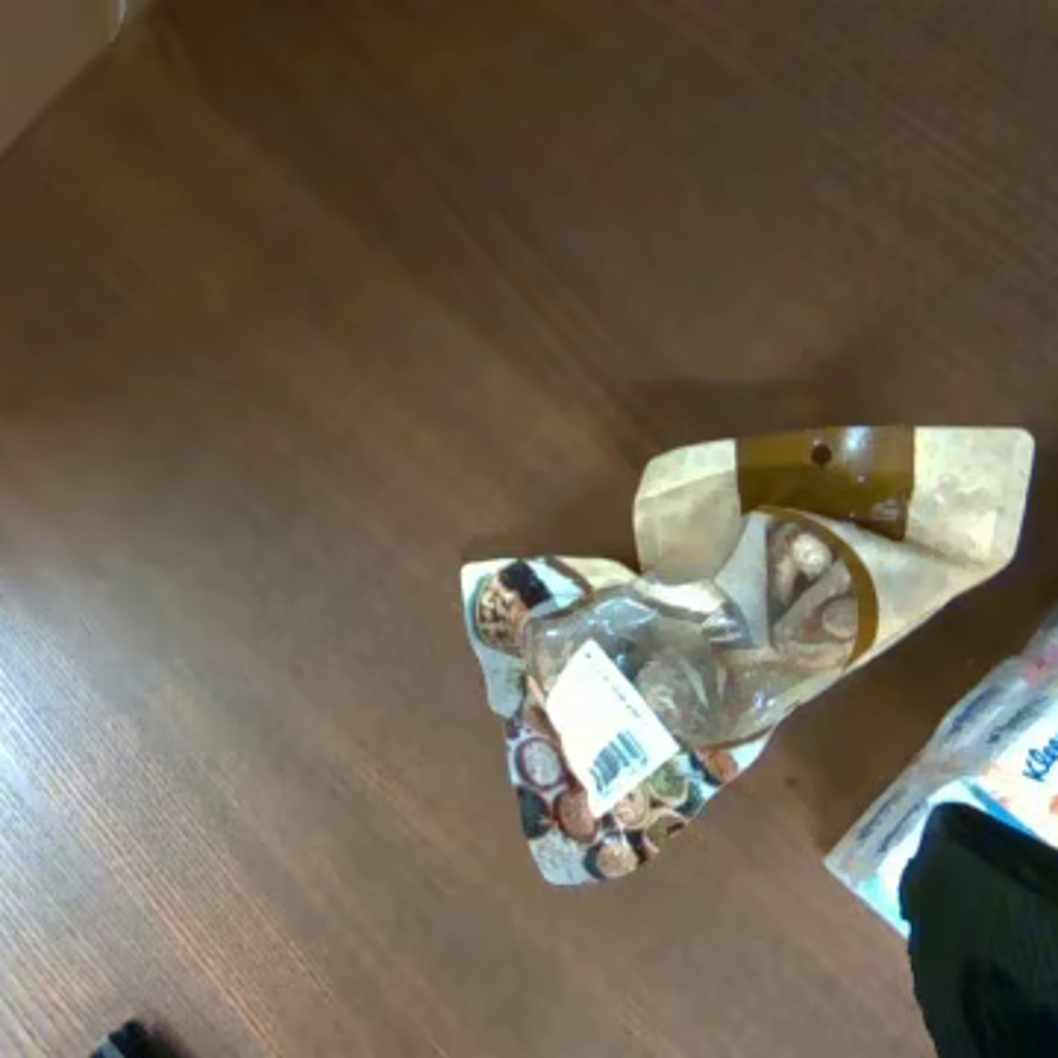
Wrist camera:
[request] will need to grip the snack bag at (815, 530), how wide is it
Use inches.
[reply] 4
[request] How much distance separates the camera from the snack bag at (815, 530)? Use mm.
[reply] 349
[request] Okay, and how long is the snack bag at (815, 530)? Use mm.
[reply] 206
